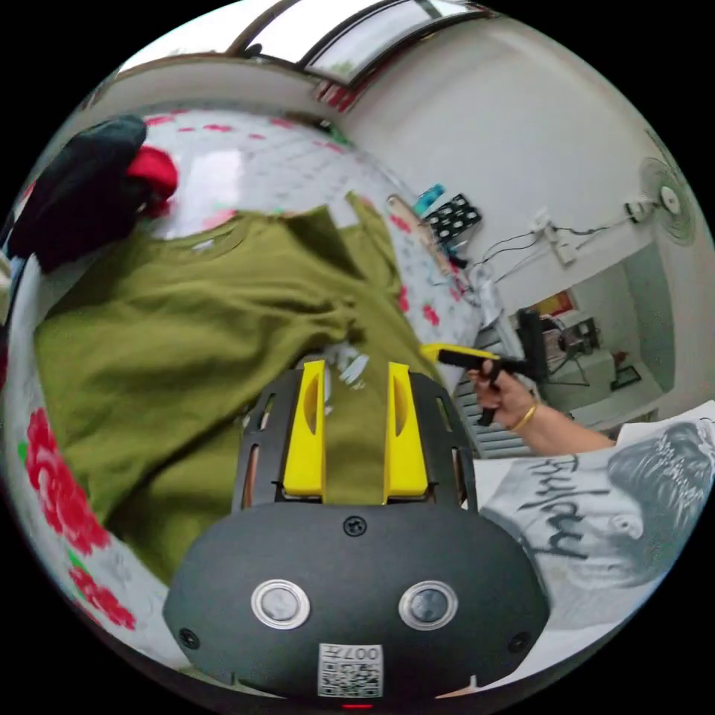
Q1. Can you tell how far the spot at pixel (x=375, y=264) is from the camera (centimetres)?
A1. 52.8

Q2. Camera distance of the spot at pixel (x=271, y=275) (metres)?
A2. 0.277

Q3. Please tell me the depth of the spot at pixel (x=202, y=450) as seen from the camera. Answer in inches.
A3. 6.8

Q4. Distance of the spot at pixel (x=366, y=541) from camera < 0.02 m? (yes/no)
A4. no

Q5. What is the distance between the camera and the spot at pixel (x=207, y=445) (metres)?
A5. 0.178

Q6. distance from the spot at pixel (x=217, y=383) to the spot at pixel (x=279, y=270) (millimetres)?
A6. 190

